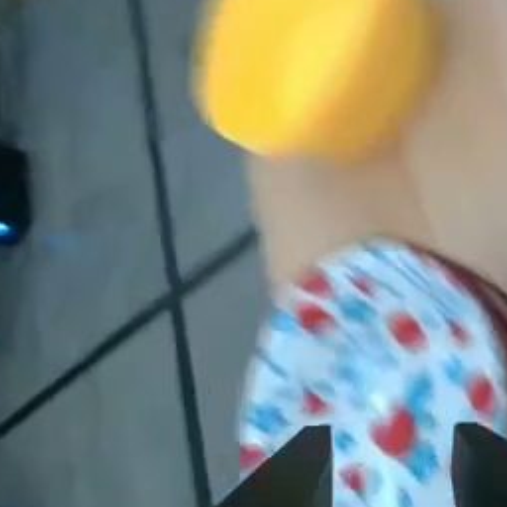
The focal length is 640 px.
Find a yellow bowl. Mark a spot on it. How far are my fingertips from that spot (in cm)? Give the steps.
Where the fingertips would meet: pixel (398, 457), depth ≈ 11.0 cm
Yellow bowl: pixel (276, 78), depth ≈ 34.3 cm
Forward = object depth - fingertip depth = 34.3 - 11.0 = 23.3 cm
Right of the fingertips ≈ -4.4 cm
Down from the fingertips ≈ -16.2 cm
Total distance = √(forward² + right² + down²) = √(23.3² + (-4.4)² + (-16.2)²) = 28.7 cm
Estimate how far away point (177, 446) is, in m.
2.066
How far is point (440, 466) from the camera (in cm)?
20.5
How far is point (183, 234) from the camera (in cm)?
218.3
